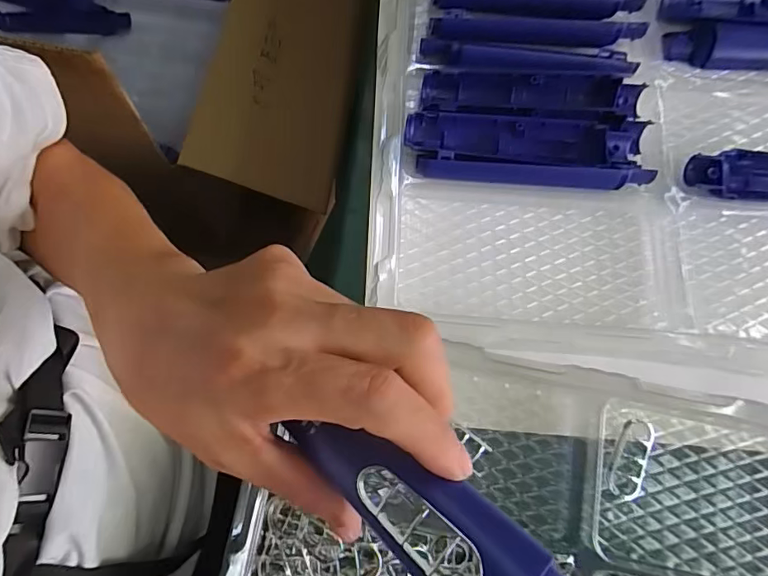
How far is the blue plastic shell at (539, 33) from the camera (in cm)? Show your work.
Edges: (427, 27), (643, 36)
Actual size ~ 17.7 cm
Size in the image = sqrt((643 - 427)**2 + (36 - 27)**2) = 216 px
Focal length ~ 490 px
Depth = focal length * actual size / size in the image = 490 * 17.7 / 216 = 40.2 cm
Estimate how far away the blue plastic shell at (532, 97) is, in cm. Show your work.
Edges: (420, 88), (639, 97)
Actual size ~ 17.4 cm
Size in the image = sqrt((639 - 420)**2 + (97 - 88)**2) = 219 px
Depth = focal length * actual size / size in the image = 490 * 17.4 / 219 = 38.9 cm
